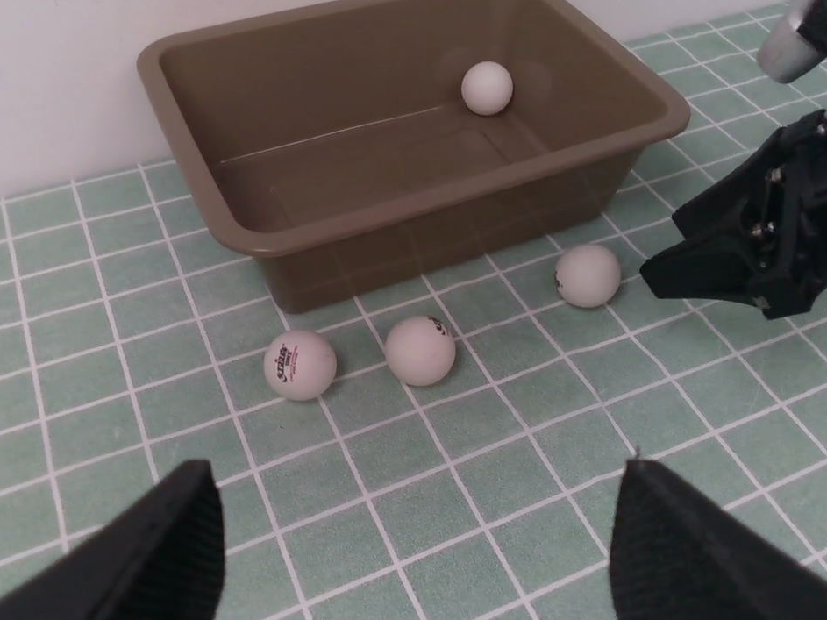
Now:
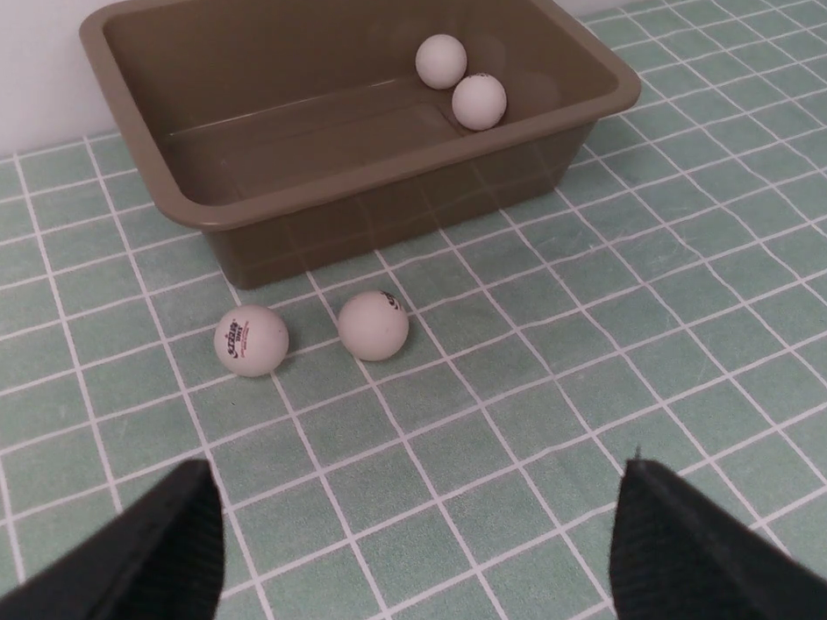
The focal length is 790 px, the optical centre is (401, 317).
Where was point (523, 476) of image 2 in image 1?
[571, 505]
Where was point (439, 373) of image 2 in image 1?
[486, 398]
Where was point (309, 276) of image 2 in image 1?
[356, 301]
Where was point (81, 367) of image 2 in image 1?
[134, 390]
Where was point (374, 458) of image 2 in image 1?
[421, 483]
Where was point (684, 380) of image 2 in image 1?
[736, 408]
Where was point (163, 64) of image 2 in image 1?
[216, 94]
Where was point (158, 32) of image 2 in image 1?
[211, 63]
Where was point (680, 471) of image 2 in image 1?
[733, 502]
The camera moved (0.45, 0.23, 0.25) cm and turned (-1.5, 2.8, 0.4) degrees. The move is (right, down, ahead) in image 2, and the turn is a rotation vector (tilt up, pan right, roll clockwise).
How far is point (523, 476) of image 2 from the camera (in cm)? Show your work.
Same point in image 1: (571, 505)
Lens distortion: small
Corrected for the turn = (571, 505) rotated by (1.5, -2.8, -0.4) degrees = (531, 481)
Parallax in x = 531 - 523 = 8 px, too small to triangulate
Estimated depth ≈ 40.8 cm
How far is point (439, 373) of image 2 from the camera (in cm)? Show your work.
Same point in image 1: (486, 398)
Lens distortion: small
Corrected for the turn = (486, 398) rotated by (1.5, -2.8, -0.4) degrees = (447, 376)
Parallax in x = 447 - 439 = 8 px, too small to triangulate
Estimated depth ≈ 44.9 cm
